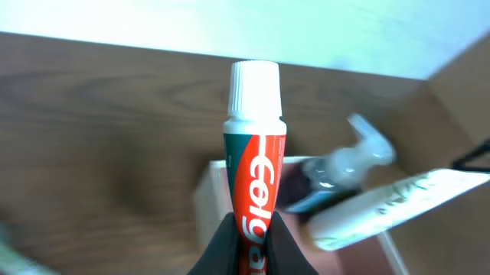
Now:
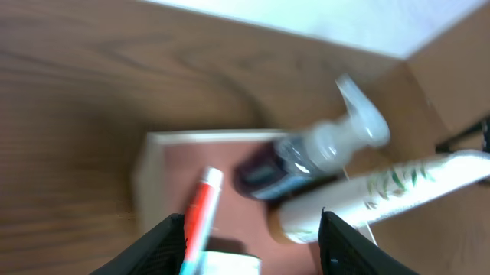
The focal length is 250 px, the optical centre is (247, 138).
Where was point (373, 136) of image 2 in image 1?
[380, 157]
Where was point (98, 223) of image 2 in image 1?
[170, 229]
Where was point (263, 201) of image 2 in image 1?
[296, 214]
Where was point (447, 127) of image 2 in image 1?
[478, 145]
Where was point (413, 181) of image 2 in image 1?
[408, 191]
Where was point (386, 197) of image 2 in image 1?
[391, 204]
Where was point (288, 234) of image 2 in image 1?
[317, 241]
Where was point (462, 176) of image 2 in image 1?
[445, 186]
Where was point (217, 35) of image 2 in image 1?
hidden
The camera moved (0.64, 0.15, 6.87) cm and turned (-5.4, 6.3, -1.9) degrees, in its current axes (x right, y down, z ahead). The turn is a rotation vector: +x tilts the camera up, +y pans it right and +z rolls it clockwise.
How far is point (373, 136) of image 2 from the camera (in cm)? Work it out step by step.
Same point in image 1: (380, 157)
Lens distortion: small
With the camera's turn undone = (380, 157) rotated by (5.4, -6.3, 1.9) degrees = (346, 137)
Shift in x = 346 - 373 = -27 px
Pixels from centre = 346 - 247 = 99 px
Depth = (focal length × move right - pixels from centre × move ahead) / shift = (250 × 0.64 - 99 × 6.87) / (-27) = (160 - 680.13) / (-27) = -520.13 / (-27) = 19.3 cm
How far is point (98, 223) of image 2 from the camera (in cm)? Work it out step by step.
Same point in image 1: (170, 229)
Lens distortion: small
With the camera's turn undone = (170, 229) rotated by (5.4, -6.3, 1.9) degrees = (139, 203)
Shift in x = 139 - 98 = 41 px
Pixels from centre = 139 - 247 = -108 px
Depth = (focal length × move right - pixels from centre × move ahead) / shift = (250 × 0.64 - (-108) × 6.87) / 41 = (160 - (-741.96)) / 41 = 901.96 / 41 = 22.0 cm
